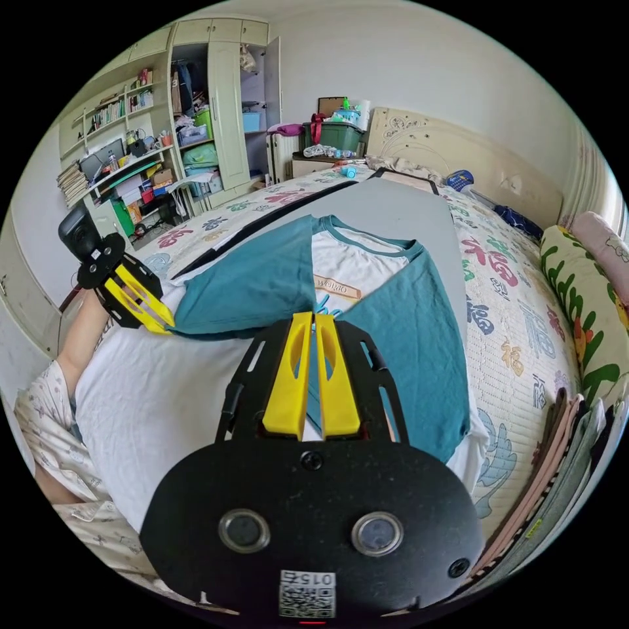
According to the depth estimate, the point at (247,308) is 0.8 feet from the camera.
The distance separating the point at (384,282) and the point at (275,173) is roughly 7.7 feet.
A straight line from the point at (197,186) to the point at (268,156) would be 3.1 feet long.
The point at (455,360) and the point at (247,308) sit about 1.0 feet from each other.
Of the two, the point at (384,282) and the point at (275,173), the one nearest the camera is the point at (384,282).
